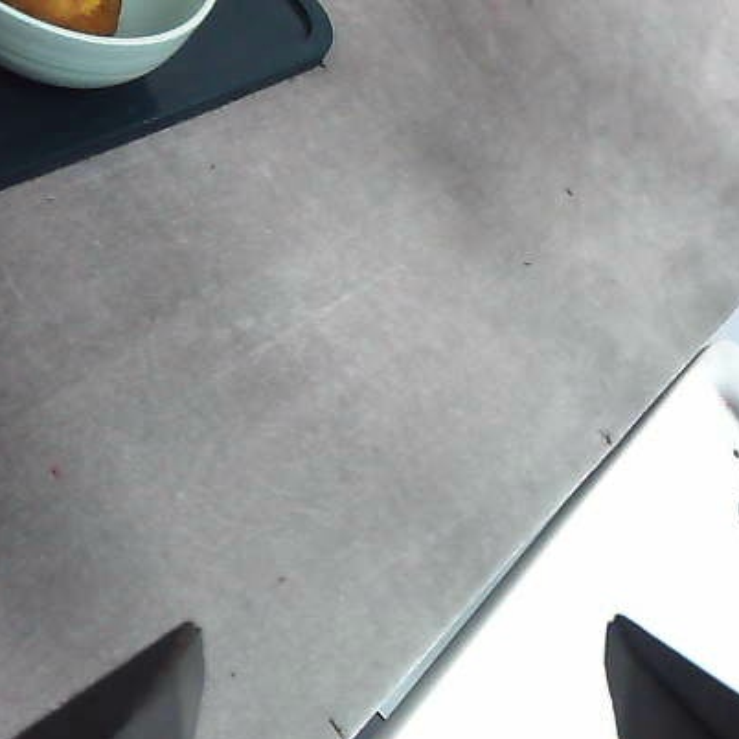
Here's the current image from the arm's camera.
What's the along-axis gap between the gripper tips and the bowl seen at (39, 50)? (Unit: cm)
22.6 cm
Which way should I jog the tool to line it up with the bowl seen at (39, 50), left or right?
left
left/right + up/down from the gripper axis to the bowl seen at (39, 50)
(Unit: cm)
left: 13.3 cm and up: 9.7 cm
